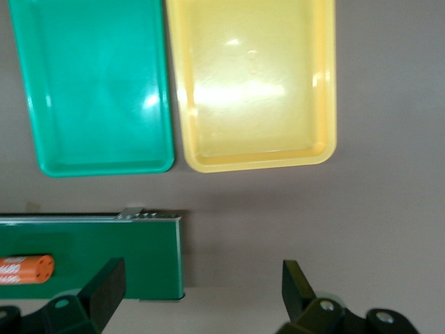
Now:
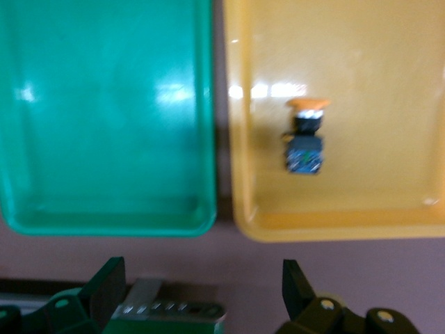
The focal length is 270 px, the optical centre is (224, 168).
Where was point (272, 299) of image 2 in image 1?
[216, 217]
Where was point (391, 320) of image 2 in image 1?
on the gripper
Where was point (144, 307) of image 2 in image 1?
[130, 216]
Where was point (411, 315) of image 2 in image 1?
[309, 224]
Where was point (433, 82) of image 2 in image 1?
[302, 69]
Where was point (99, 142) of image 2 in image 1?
[98, 115]
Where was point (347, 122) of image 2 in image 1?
[253, 96]
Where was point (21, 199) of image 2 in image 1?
[49, 154]
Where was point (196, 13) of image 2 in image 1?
[155, 33]
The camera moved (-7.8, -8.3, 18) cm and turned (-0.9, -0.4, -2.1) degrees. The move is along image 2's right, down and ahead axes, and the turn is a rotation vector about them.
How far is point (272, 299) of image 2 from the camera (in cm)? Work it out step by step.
Same point in image 1: (216, 217)
Lens distortion: small
Corrected for the turn = (216, 217) rotated by (0.9, 0.4, 2.1) degrees = (216, 212)
Parallax in y = 212 − 299 = -87 px
Pixels from centre = 212 − 168 = 44 px
Depth = (focal length × move down − pixels from centre × move ahead) / parallax = (270 × (-8.3) − 44 × 18) / (-87) = (-2241 − 792) / (-87) = -3033 / (-87) = 34.9 cm
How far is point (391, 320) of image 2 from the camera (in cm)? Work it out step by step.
Same point in image 1: it moves with the camera, so can't triangulate
Estimated depth ≈ 9.3 cm
